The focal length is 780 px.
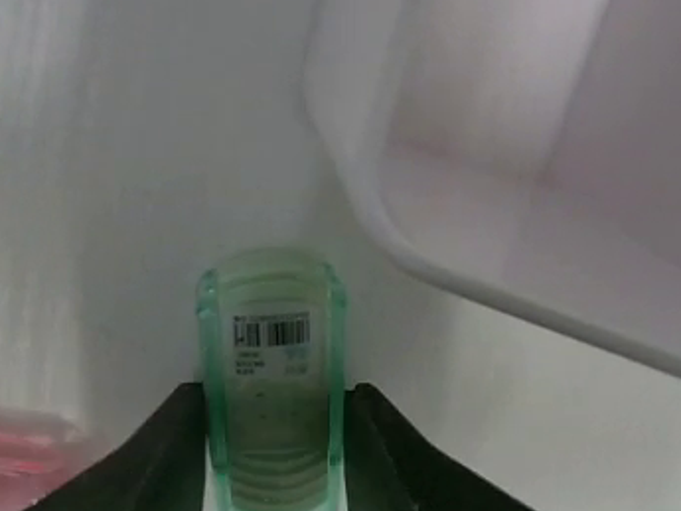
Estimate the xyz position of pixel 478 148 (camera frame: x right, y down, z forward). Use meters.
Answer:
(0.024, -0.018, 0.138)

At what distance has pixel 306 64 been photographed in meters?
0.134

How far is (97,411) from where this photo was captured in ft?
0.482

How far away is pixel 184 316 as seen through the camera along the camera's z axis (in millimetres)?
144

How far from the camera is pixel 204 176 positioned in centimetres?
13.7

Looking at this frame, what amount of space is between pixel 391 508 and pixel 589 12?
0.292ft

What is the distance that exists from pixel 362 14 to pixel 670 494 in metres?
0.120

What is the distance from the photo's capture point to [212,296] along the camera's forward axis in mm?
133

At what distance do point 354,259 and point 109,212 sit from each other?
0.148 ft

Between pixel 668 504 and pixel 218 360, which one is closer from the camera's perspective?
pixel 218 360

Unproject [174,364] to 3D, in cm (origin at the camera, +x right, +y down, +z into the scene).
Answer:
(-3.2, 2.1, 14.6)

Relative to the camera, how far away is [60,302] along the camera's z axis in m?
0.140

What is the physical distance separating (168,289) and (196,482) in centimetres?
3.6

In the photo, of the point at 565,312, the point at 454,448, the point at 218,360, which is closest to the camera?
the point at 565,312

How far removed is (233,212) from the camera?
139 mm

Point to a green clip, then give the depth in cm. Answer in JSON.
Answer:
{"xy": [273, 403], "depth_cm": 13.3}

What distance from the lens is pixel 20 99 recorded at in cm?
12.9

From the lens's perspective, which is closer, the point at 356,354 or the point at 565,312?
the point at 565,312
